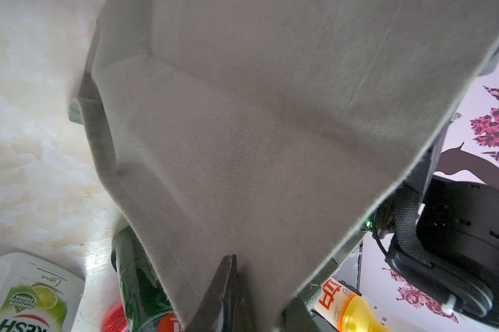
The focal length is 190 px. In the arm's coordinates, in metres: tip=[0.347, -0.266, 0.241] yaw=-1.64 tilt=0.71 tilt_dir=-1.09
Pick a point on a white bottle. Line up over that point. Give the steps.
White bottle: at (27, 295)
Spot straight below the gripper: (157, 181)
Gap right in the image ≈ -0.120 m
Gap up in the image ≈ -0.071 m
Image right, in the arm's axes = (cos(yaw), sin(yaw)) = (cos(-1.64), sin(-1.64)) = (-0.069, -0.998)
Image up, in the arm's axes = (-sin(yaw), cos(yaw)) = (0.998, -0.069)
Move = gap right * image right + gap up * image up = -0.120 * (-0.069, -0.998) + (-0.071) * (0.998, -0.069) = (-0.063, 0.125) m
Goal = tip + move = (0.347, -0.266) + (-0.063, 0.125) = (0.284, -0.141) m
Length of the move = sqrt((-0.063)^2 + 0.125^2) = 0.140 m
Lined up before the move (within 0.02 m)? 0.140 >= 0.02, so no
